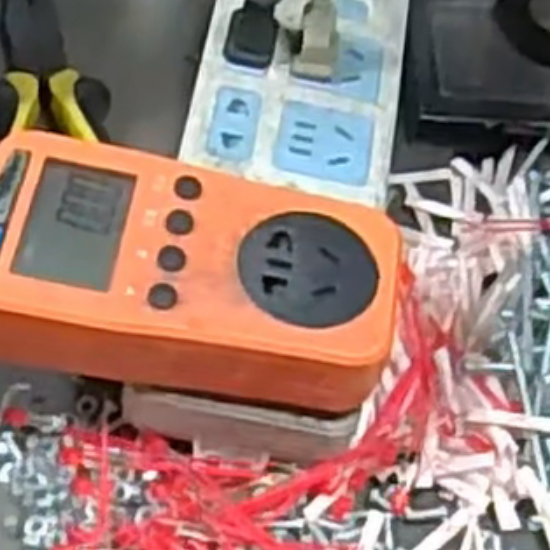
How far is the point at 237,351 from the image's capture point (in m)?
0.35

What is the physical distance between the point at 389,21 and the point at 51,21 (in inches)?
5.54

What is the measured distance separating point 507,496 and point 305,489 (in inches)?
2.68

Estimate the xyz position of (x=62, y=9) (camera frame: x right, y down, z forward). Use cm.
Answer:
(-8.9, -11.1, 51.3)

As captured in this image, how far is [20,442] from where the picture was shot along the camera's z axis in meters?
0.39

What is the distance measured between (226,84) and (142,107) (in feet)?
0.19

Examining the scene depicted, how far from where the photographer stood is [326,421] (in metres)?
0.37

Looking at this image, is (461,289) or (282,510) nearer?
(282,510)

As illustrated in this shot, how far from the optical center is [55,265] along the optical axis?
35.0cm

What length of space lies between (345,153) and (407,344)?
7.6 centimetres

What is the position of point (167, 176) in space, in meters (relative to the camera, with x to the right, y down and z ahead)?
(-0.033, -0.030, 0.373)

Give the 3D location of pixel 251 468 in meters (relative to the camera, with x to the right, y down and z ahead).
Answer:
(-0.008, 0.063, 0.387)

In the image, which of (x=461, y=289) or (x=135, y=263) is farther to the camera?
(x=461, y=289)

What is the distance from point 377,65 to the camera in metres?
0.47

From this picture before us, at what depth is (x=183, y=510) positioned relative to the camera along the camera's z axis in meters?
0.38

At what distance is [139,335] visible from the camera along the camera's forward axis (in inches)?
13.46

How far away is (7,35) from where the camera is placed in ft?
1.61

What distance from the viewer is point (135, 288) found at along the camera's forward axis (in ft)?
1.14

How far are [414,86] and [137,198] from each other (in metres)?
0.17

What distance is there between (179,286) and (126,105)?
0.531 ft
